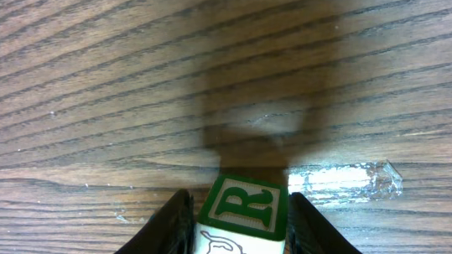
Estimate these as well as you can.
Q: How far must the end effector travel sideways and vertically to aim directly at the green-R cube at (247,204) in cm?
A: right 0.1, up 0.4
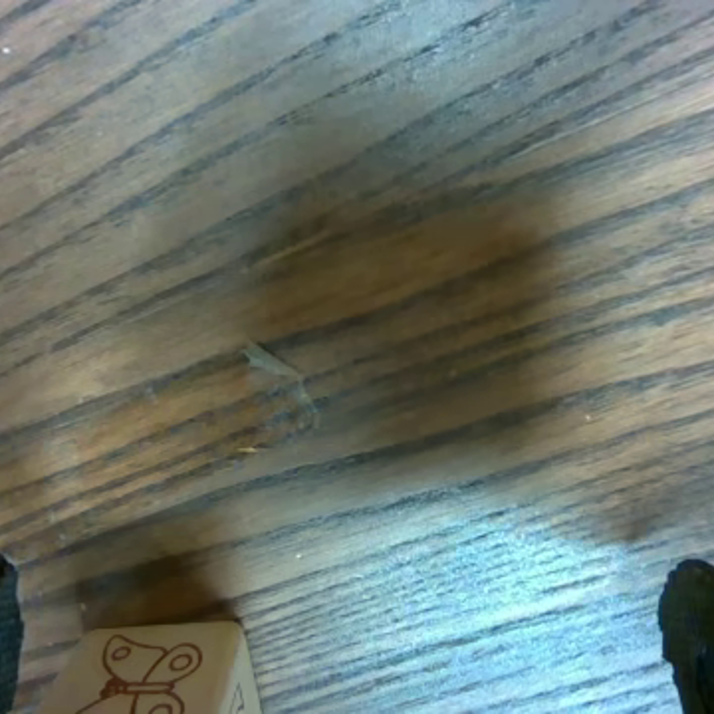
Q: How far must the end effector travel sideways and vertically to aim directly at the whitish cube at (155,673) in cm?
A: left 3.2, down 2.0
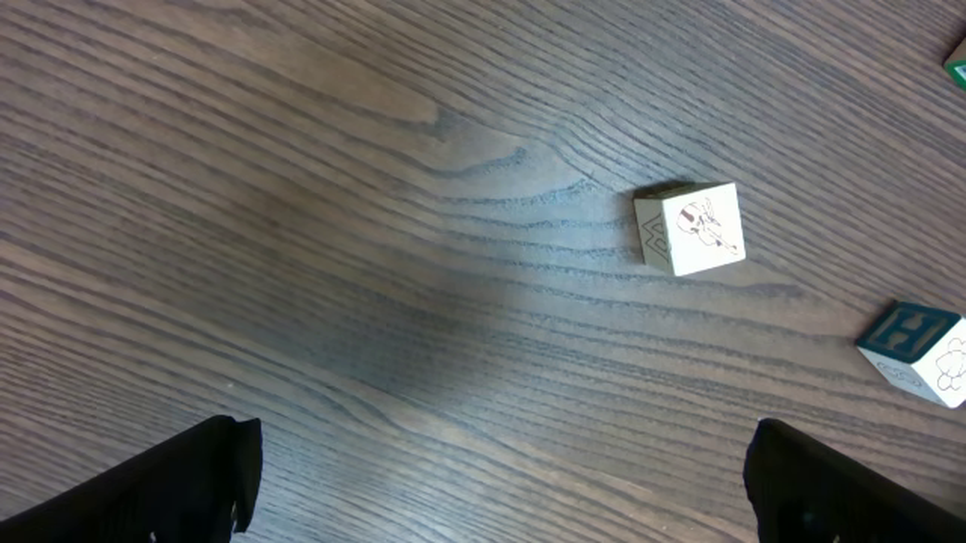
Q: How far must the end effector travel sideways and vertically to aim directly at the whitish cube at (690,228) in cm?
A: right 8.0, up 0.4
